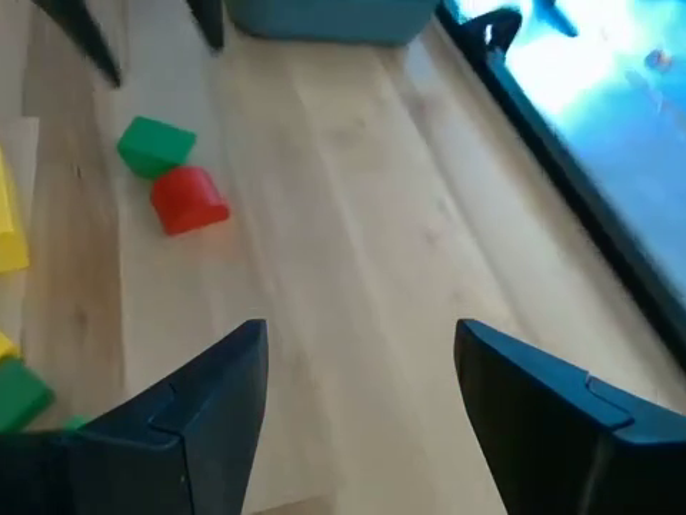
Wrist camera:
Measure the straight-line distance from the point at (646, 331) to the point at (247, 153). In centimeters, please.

28.9

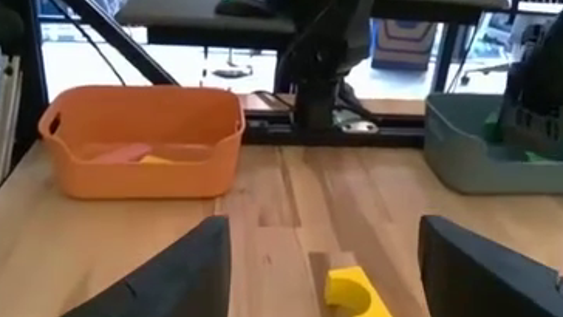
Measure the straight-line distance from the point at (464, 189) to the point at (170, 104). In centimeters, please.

36.0

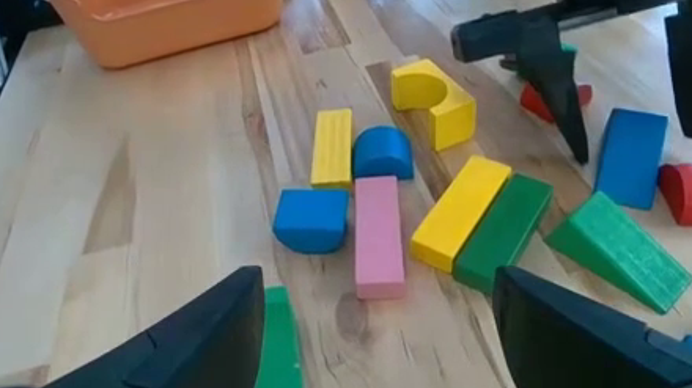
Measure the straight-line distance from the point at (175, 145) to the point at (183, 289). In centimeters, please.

13.3

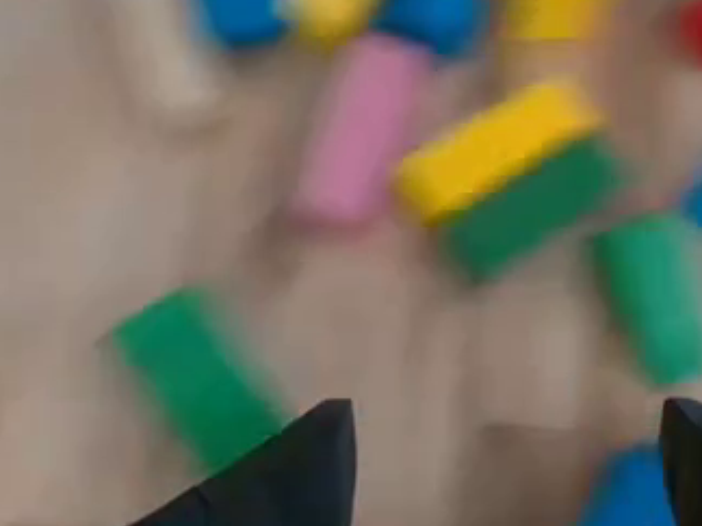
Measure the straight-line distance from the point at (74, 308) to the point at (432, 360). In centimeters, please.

11.7

